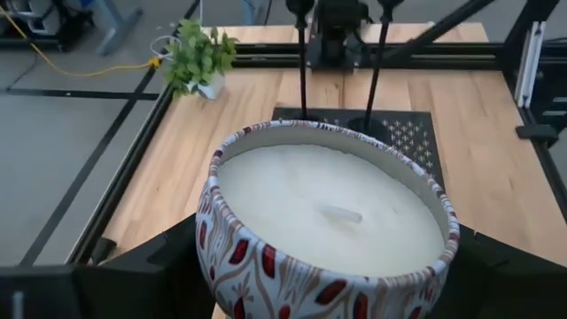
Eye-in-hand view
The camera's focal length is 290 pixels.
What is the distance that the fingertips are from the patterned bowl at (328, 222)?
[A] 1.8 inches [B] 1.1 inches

B

